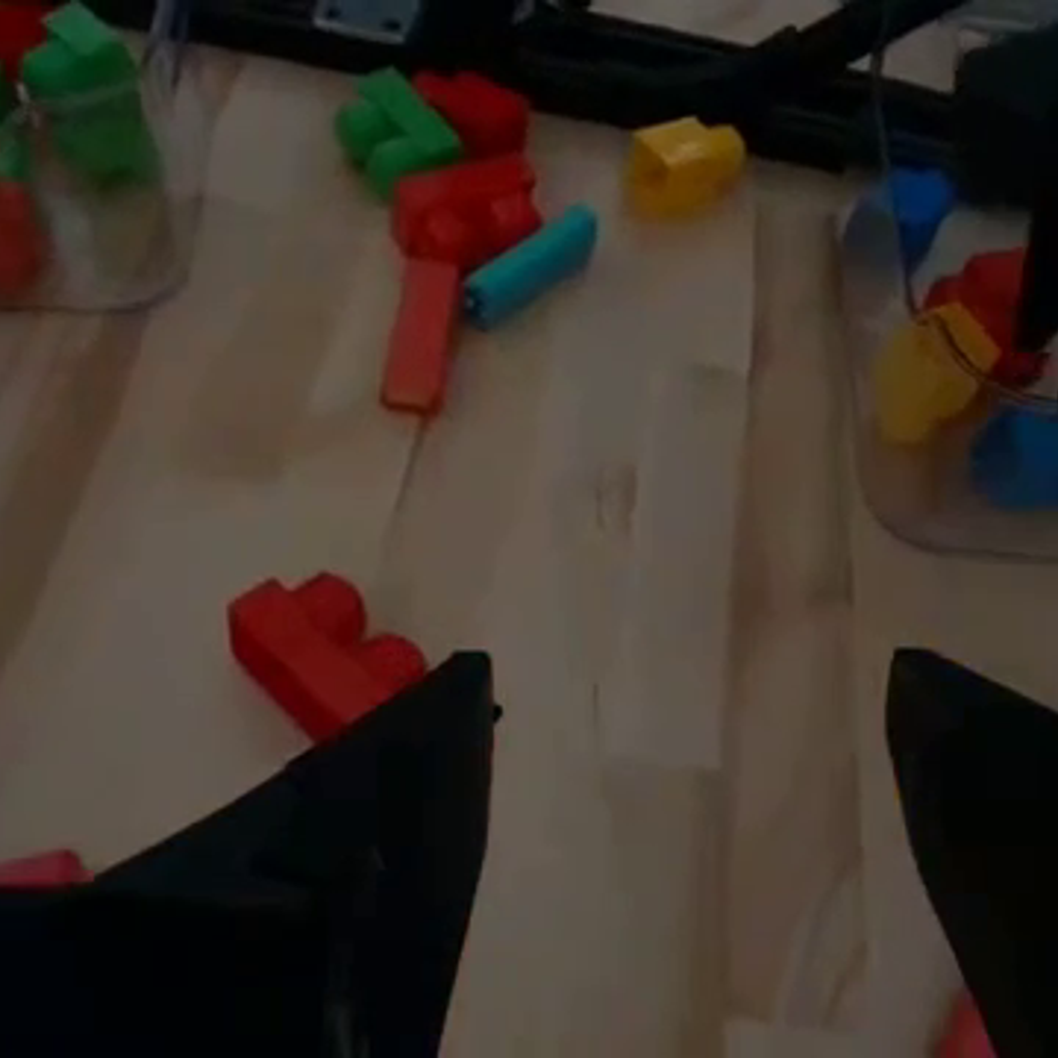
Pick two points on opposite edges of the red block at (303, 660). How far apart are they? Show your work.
True size: about 4.1 cm
Edge pixels: (271, 693), (361, 604)
Apparent size = sqrt((361 - 271)^2 + (693 - 604)^2) = 127 px
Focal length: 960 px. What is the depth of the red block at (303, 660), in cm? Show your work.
Depth = focal length * true size / apparent size = 960 * 4.1 / 127 = 31.0 cm
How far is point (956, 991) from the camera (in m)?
0.309
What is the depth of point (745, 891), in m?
0.315
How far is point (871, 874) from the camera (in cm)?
32.6
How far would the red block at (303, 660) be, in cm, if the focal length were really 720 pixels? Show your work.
Depth = focal length * true size / apparent size = 720 * 4.1 / 127 = 23.2 cm
